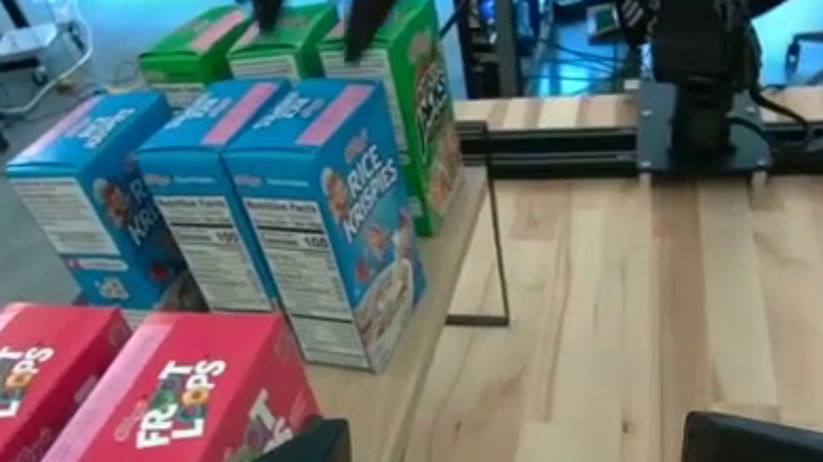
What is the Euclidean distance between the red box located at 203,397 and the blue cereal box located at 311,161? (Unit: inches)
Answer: 4.8 inches
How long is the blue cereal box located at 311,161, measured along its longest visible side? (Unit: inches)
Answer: 5.3 inches
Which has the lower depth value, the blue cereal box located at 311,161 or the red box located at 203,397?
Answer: the red box
